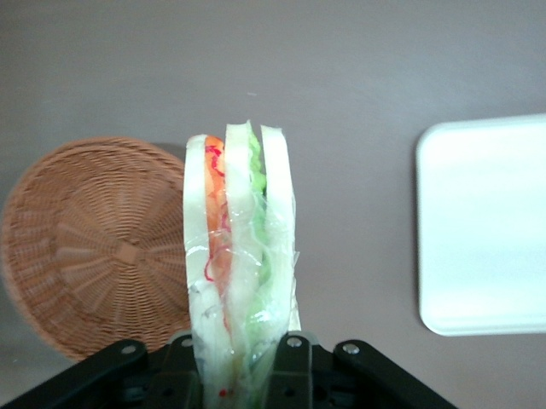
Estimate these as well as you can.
### Is the point at (246, 374) nearer the camera than the point at (406, 258), or is it the reverse?
the point at (246, 374)

### What's the distance to the point at (64, 16) from the camera position in mm?
around 405 millimeters

### Find the distance between the point at (93, 20) and the camera. I need it in mm.
around 403 millimeters

### what depth is the point at (153, 191) at
I need it in mm.
around 414 millimeters

### How far does the point at (485, 211) lie from the point of view of this shot in mm?
around 402 millimeters

